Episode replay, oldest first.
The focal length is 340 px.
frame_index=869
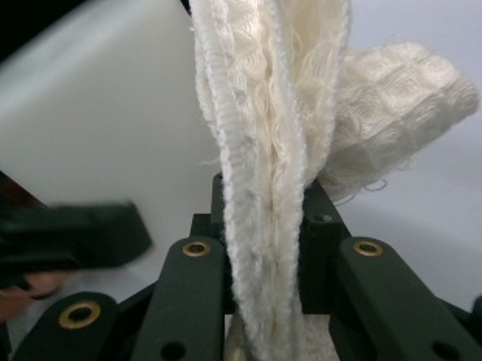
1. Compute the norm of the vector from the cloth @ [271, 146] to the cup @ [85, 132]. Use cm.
Roughly 7.7cm.
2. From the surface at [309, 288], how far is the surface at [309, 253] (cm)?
My estimate is 0.9cm.
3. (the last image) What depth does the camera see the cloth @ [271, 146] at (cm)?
I'd estimate 8.2cm.
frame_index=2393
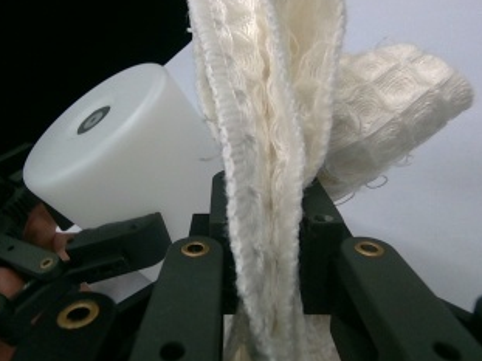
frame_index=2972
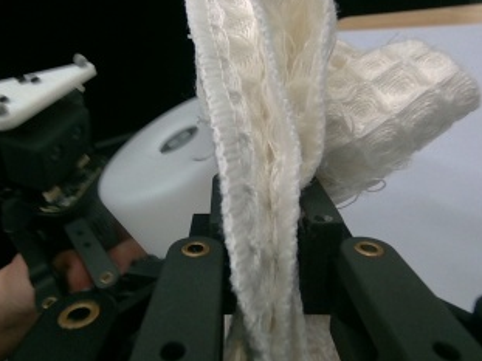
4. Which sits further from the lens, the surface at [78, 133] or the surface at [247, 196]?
The farther one is the surface at [78, 133].
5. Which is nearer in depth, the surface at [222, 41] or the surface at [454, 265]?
The surface at [222, 41] is the nearer one.
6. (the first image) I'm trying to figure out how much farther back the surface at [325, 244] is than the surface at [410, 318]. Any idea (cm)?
The gap is 2.4cm.
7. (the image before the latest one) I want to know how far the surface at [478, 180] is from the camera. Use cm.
It's 17.7cm away.
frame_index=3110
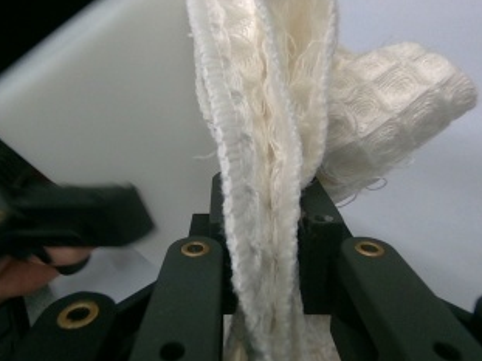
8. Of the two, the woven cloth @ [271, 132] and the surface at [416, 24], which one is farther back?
The surface at [416, 24] is farther.
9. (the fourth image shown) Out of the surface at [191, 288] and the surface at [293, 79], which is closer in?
Closer: the surface at [191, 288]
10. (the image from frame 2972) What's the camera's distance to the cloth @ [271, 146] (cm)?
It's roughly 8.0cm from the lens.
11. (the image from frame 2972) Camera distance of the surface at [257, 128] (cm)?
8.0cm or so.
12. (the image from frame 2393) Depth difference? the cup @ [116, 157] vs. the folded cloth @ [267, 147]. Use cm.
About 5.8cm.
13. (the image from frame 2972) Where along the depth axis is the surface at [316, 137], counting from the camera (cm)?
Close to 8.5cm.
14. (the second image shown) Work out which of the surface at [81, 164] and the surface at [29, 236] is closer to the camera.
The closer one is the surface at [81, 164].
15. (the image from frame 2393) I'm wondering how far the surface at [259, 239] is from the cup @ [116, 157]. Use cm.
That's roughly 8.7cm.
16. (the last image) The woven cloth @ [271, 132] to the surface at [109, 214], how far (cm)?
Straight line: 6.8cm.
